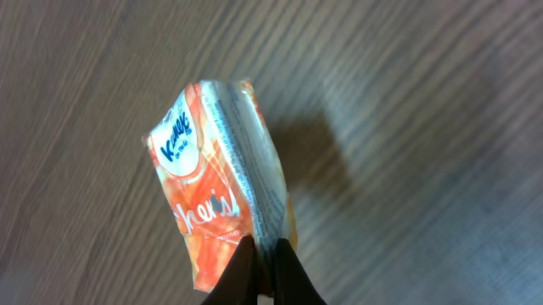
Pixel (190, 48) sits 8.4 inches from the camera.
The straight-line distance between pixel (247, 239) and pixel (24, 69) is 12.8 inches.
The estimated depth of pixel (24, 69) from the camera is 10.9 inches.
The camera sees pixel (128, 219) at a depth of 9.8 inches.
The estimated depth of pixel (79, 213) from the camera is 10.6 inches.
